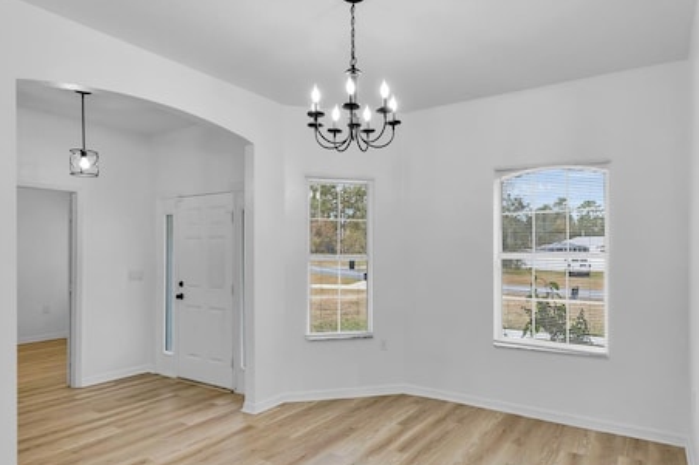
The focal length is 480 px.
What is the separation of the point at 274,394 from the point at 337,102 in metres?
2.79

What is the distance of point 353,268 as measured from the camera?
4.84m

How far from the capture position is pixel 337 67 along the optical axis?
3.72m

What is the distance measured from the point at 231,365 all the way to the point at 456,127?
132 inches

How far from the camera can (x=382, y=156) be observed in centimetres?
483

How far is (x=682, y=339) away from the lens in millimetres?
3340

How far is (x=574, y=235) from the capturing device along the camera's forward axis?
3.92m

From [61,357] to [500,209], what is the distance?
605cm

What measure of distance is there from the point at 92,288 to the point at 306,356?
2.56 meters

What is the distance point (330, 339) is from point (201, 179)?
7.67ft

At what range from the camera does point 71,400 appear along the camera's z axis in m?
4.74

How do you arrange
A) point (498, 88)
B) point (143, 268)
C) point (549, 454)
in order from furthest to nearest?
point (143, 268), point (498, 88), point (549, 454)

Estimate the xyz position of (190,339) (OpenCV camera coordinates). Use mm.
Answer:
(-1767, 1203, 5428)

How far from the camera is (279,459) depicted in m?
3.29

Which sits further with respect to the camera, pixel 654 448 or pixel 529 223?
pixel 529 223

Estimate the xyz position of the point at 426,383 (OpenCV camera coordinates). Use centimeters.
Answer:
(77, 151, 463)

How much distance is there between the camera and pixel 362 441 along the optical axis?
3.58m

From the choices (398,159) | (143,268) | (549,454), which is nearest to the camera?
(549,454)

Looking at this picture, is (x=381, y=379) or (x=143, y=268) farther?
(x=143, y=268)

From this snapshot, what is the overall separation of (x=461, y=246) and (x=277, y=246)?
68.7 inches

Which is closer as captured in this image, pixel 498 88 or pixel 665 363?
pixel 665 363

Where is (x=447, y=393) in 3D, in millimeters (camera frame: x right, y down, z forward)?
(954, 1554, 4491)

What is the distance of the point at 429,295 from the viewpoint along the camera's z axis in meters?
4.65
